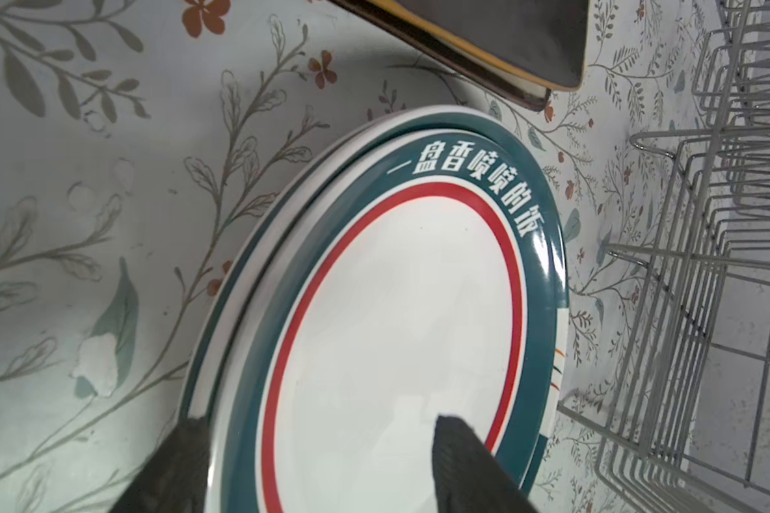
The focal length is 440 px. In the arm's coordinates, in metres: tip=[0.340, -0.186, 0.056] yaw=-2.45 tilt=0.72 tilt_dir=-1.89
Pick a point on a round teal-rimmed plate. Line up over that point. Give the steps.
Round teal-rimmed plate: at (403, 316)
Going straight down, the gripper lands at: (258, 392)
Gap right in the picture ≈ 0.073 m
Gap up in the picture ≈ -0.003 m
Picture right, in the arm's axes = (cos(yaw), sin(yaw)) = (cos(-2.45), sin(-2.45)) = (-0.770, -0.638)
Picture up, in the arm's axes = (-sin(yaw), cos(yaw)) = (0.638, -0.770)
Move = gap right * picture right + gap up * picture up = 0.073 * (-0.770, -0.638) + (-0.003) * (0.638, -0.770) = (-0.058, -0.044) m
Target = tip + move = (0.340, -0.186) + (-0.058, -0.044) = (0.282, -0.230) m
Distance to move = sqrt((-0.058)^2 + (-0.044)^2) = 0.073 m
Already lined up (within 0.02 m)? 0.073 >= 0.02, so no
